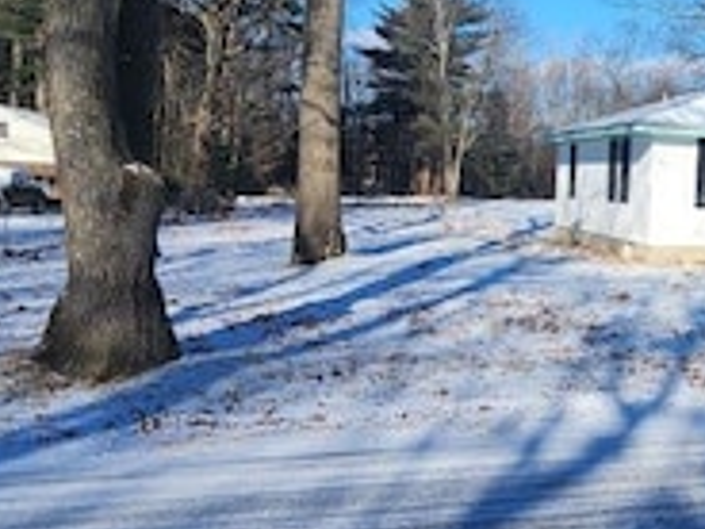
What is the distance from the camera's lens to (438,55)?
59.9 m

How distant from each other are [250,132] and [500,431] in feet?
152

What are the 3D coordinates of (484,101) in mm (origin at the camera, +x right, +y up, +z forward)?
(6731, 8269, 63252)

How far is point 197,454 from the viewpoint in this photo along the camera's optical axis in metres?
6.44

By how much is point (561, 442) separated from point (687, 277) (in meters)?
11.1

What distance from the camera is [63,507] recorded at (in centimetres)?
546

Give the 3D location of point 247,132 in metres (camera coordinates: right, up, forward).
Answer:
(-3.86, 5.29, 52.20)

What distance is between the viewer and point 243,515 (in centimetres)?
521

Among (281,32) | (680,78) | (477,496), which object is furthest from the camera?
(680,78)

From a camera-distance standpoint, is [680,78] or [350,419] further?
[680,78]

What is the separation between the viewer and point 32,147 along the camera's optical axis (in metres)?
49.4

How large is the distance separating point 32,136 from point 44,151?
2.28 feet

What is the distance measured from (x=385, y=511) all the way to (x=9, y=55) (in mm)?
48116

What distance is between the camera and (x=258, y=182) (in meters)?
52.5

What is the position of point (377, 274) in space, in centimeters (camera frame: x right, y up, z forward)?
(37, -12, 1605)

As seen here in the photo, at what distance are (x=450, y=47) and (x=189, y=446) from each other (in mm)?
55305

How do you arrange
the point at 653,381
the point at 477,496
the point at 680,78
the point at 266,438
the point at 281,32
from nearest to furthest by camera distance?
the point at 477,496, the point at 266,438, the point at 653,381, the point at 281,32, the point at 680,78

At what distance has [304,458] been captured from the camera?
6.23 m

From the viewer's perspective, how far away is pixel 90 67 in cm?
823

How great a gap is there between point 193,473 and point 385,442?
3.30 ft

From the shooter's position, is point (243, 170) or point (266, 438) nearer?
point (266, 438)

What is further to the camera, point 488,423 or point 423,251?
point 423,251

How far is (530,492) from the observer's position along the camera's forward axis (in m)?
5.37
